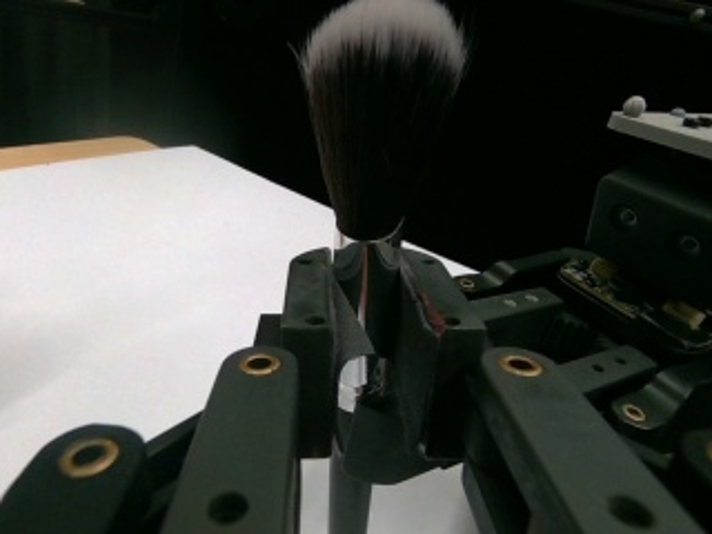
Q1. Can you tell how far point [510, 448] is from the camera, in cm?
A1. Looks like 6.2 cm.

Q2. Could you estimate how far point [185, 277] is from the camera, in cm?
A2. Point [185, 277] sits about 33.5 cm away.

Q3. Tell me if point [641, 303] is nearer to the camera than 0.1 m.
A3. No.

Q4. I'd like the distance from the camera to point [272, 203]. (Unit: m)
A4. Depth: 0.502 m.

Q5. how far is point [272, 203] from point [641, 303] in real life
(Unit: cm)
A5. That's roughly 38.3 cm.

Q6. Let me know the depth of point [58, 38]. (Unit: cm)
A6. Point [58, 38] sits about 175.5 cm away.

